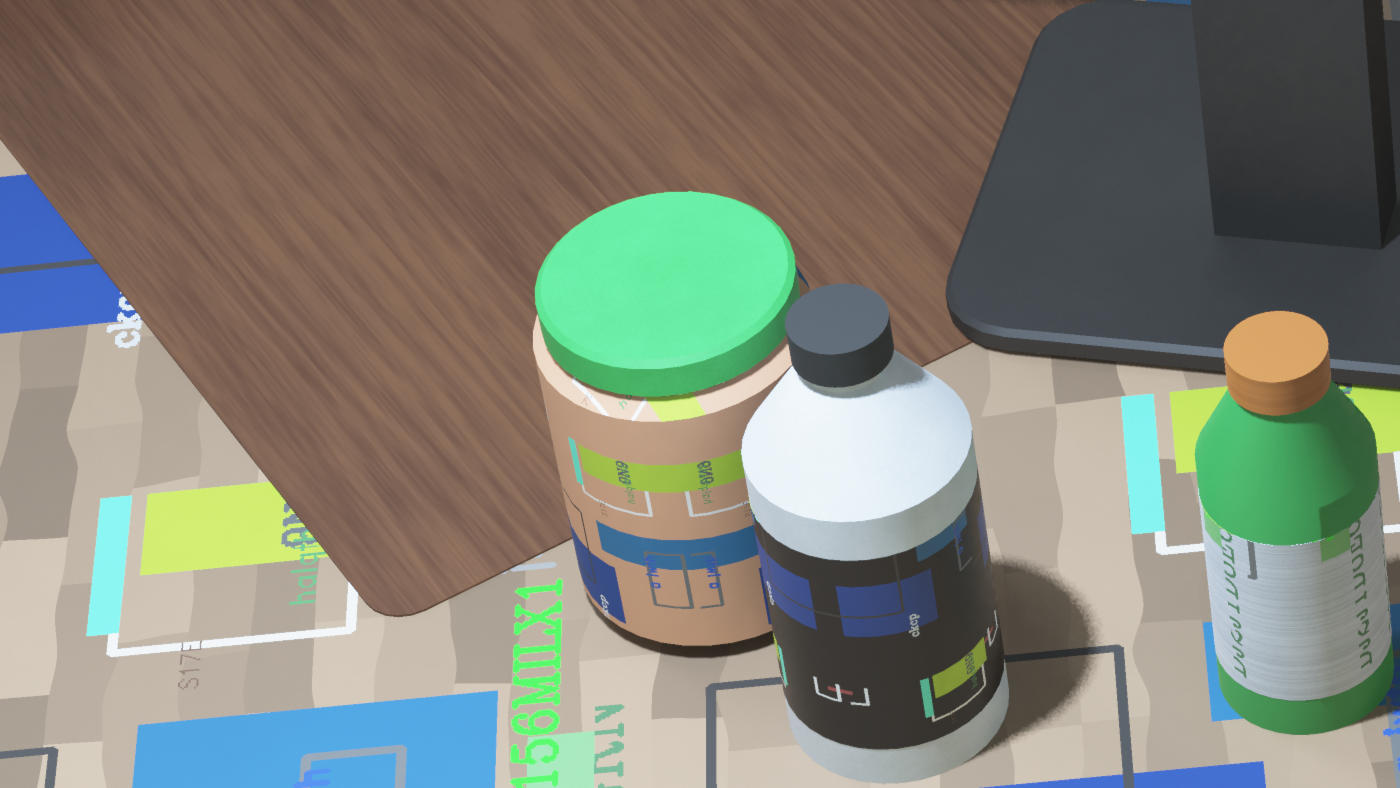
how far the spot at x=1202, y=45 from the spot at x=59, y=361
Use cm. approx. 40 cm
what is distance of the spot at x=1202, y=45 to the camera
Use cm. approx. 187 cm
Not the pixel distance, the real one: how far is the bottle near x=1293, y=535 from the jar near x=665, y=404 (cm)? approx. 19 cm
quick q: the bottle near x=1293, y=535 under 100 cm from the cam? nope
